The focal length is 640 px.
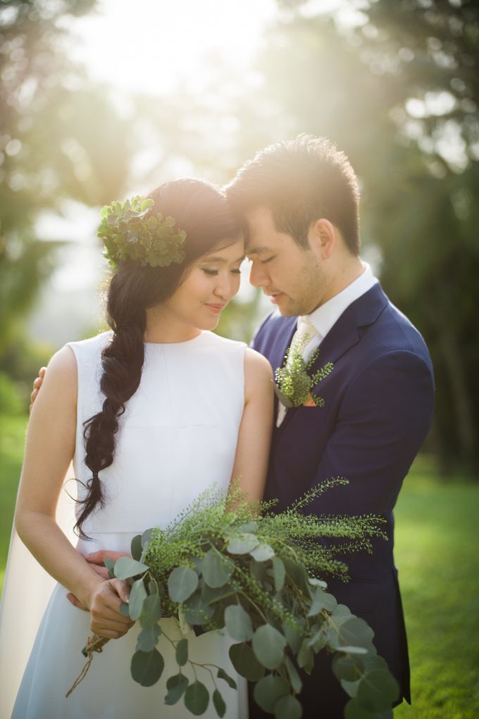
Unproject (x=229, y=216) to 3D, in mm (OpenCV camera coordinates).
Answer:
(-42, -631, 2805)

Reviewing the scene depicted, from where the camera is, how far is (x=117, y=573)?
2006 millimetres

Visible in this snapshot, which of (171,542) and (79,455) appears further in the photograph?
(79,455)

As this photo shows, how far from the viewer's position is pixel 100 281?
3.16 metres

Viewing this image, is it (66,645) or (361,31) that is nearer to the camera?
(66,645)

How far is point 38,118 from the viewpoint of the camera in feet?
46.3

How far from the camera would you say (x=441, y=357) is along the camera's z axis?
741 inches

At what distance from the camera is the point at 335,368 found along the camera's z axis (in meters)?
2.88

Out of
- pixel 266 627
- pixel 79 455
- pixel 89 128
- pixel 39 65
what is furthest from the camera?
pixel 89 128

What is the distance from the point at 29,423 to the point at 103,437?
32cm

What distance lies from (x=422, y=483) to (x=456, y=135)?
9502 mm

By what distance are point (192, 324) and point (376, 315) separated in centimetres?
85

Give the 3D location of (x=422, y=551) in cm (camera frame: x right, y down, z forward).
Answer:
(232, 243, 807)

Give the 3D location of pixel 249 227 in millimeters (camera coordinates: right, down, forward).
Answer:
(49, -632, 3047)

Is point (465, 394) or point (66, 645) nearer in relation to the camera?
point (66, 645)

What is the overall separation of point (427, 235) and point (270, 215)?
11947 mm

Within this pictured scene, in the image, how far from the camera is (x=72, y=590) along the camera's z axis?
242 centimetres

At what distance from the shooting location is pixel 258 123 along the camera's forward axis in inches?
550

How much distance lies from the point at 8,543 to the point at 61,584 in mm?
6217

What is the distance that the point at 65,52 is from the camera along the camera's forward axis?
12.2 m

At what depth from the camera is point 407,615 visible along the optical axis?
6035 mm

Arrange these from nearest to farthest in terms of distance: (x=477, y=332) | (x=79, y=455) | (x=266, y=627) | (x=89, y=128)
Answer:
(x=266, y=627) → (x=79, y=455) → (x=89, y=128) → (x=477, y=332)

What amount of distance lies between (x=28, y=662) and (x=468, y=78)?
12903 millimetres
